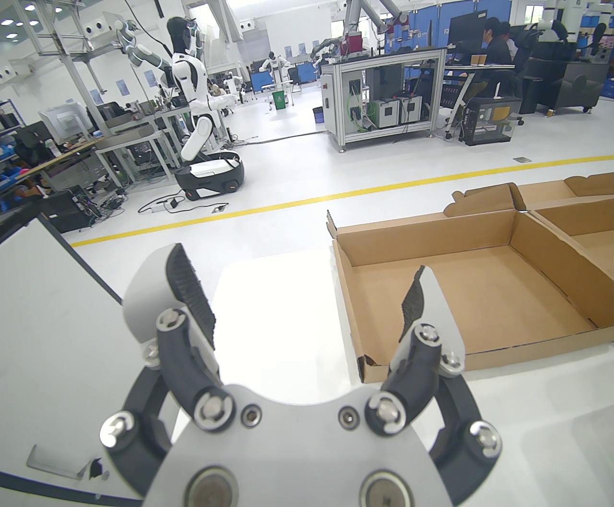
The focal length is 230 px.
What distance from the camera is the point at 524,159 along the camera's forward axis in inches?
79.65

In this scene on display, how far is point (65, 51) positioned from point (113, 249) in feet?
9.624

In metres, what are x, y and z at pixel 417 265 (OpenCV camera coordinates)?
(0.205, 0.016, 0.396)

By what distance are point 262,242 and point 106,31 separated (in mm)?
3799

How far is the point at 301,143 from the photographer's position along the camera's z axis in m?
3.383

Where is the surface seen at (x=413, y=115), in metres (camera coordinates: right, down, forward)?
(1.360, -1.686, 2.673)

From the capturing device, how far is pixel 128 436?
60 mm

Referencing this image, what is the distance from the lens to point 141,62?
240.8 centimetres

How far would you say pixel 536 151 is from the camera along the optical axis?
210.0 centimetres

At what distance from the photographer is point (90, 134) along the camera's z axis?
124.32 inches

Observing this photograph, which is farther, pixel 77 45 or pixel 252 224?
pixel 77 45

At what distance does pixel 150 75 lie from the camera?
4034 mm

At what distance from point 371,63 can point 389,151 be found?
3.043 ft

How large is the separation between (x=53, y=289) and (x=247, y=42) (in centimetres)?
708.6

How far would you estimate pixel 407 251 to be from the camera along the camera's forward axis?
40.7 centimetres

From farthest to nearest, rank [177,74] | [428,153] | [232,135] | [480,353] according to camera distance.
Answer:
1. [232,135]
2. [428,153]
3. [177,74]
4. [480,353]

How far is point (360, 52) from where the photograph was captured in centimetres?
238.6

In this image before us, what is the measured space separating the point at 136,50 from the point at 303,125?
265.5cm

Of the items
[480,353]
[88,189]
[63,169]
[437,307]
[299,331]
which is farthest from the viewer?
[88,189]

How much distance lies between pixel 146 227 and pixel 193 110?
120.5 cm

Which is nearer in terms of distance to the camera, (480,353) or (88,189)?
(480,353)

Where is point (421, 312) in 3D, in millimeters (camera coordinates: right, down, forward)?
(49, 23, 91)

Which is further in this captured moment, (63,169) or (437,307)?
(63,169)
